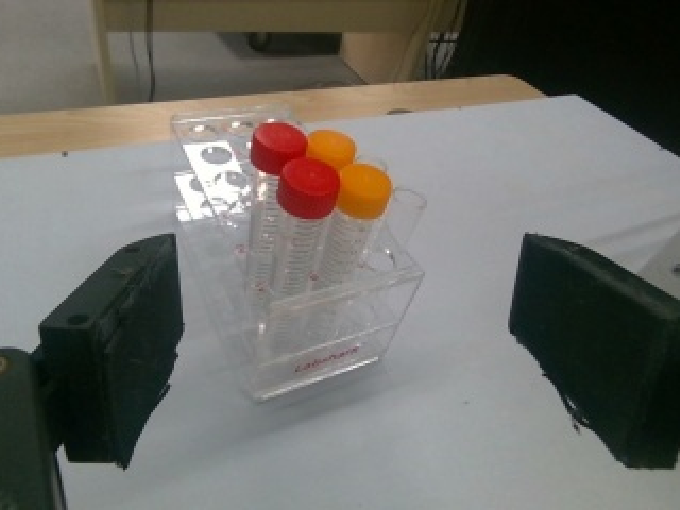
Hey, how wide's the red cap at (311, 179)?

0.019 m.

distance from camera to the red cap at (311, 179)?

0.156 m.

